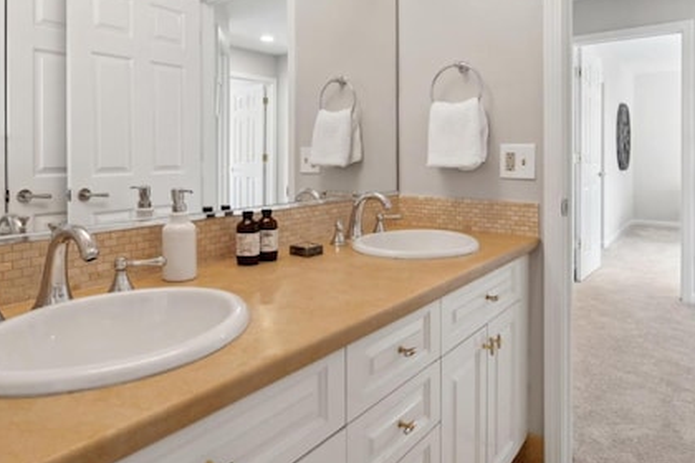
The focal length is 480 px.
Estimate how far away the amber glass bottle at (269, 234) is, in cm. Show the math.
Edges: (268, 208), (269, 261)
Real size ≈ 14.7 cm
Size in pixels = √((269 − 268)² + (261 − 208)²) = 53 px
Depth = focal length × real size ÷ size in pixels = 480 × 14.7 ÷ 53 = 133.1 cm
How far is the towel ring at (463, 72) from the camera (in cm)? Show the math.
Edges: (430, 82), (483, 82)
Real size ≈ 20.4 cm
Size in pixels = 483 − 430 = 53 px
Depth = focal length × real size ÷ size in pixels = 480 × 20.4 ÷ 53 = 184.8 cm
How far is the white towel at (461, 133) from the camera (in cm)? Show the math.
Edges: (470, 97), (470, 170)
Real size ≈ 27.2 cm
Size in pixels = 170 − 97 = 73 px
Depth = focal length × real size ÷ size in pixels = 480 × 27.2 ÷ 73 = 178.8 cm
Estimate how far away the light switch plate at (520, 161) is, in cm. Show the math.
Edges: (517, 143), (517, 179)
Real size ≈ 13.1 cm
Size in pixels = 179 − 143 = 36 px
Depth = focal length × real size ÷ size in pixels = 480 × 13.1 ÷ 36 = 174.7 cm
